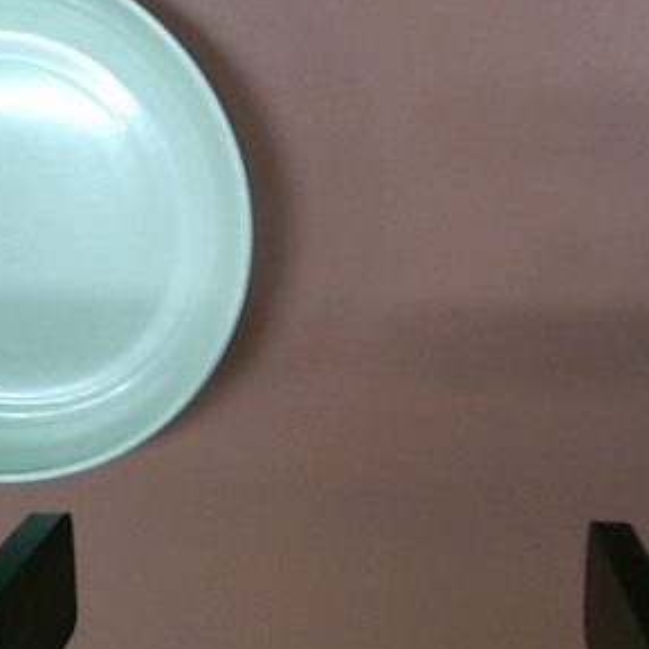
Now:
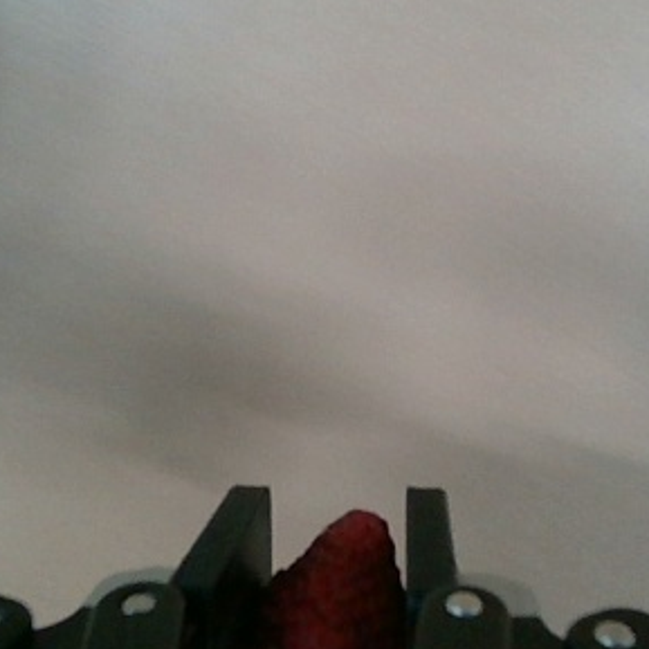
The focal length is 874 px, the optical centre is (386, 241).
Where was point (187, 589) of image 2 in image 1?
on the gripper
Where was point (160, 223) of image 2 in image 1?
[433, 236]
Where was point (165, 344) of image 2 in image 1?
[456, 310]
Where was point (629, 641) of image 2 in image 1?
on the gripper
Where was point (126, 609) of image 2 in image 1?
on the gripper
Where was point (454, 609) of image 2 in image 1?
on the gripper
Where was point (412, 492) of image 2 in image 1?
on the gripper
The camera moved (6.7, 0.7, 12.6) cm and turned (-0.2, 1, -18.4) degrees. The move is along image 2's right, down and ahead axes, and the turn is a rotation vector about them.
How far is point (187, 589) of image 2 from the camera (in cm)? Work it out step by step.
Same point in image 1: it moves with the camera, so can't triangulate
Depth by eye: about 12.2 cm
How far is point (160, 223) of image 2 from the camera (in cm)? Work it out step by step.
Same point in image 1: (433, 236)
Lens distortion: small
With the camera's turn undone = (433, 236) rotated by (0.2, -1, 18.4) degrees = (418, 246)
Parallax in x = 418 - 160 = 258 px
Pixels from centre = 418 - 386 = 32 px
Depth = (focal length * move right - pixels from centre * move ahead) / parallax = (874 * 6.7 - 32 * 12.6) / 258 = (5855.8 - 403.2) / 258 = 5452.6 / 258 = 21.1 cm
